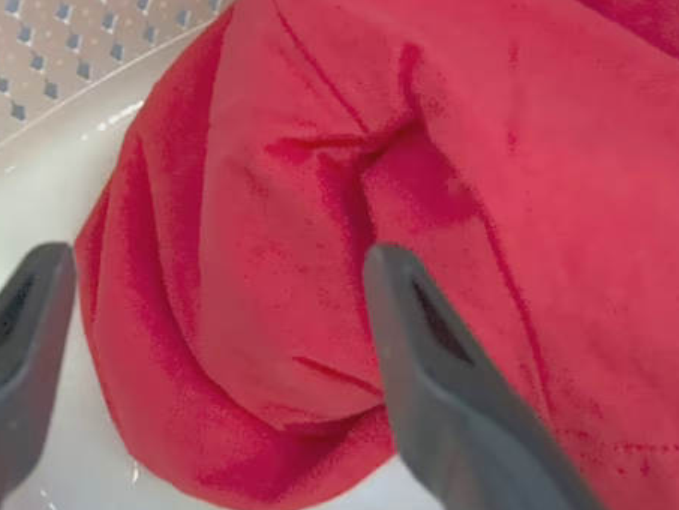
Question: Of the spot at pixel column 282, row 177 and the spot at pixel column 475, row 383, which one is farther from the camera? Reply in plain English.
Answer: In this photo, of the spot at pixel column 475, row 383 and the spot at pixel column 282, row 177, the more distant one is the spot at pixel column 282, row 177.

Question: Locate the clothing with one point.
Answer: column 556, row 162

